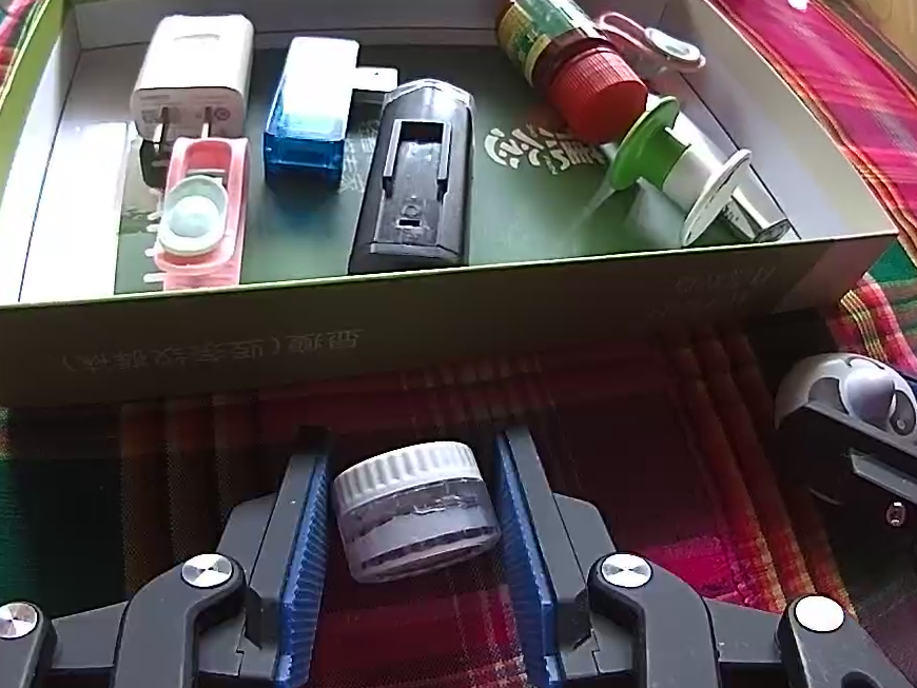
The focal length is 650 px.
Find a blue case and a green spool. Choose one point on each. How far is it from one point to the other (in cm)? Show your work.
Blue case: at (311, 123), depth ≈ 16.8 cm
Green spool: at (675, 165), depth ≈ 17.0 cm
Difference in the image plane ≈ 10.1 cm
Depth difference = 17.0 - 16.8 = 0.2 cm
Straight-line distance = sqrt(difference in the image plane^2 + depth difference^2) = sqrt(10.1^2 + 0.2^2) = 10.1 cm
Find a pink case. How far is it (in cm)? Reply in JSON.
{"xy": [200, 213], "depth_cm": 13.4}
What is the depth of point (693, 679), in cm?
5.7
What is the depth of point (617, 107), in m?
0.187
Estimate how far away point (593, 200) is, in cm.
18.8
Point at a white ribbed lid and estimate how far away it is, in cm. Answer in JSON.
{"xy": [410, 472], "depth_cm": 10.3}
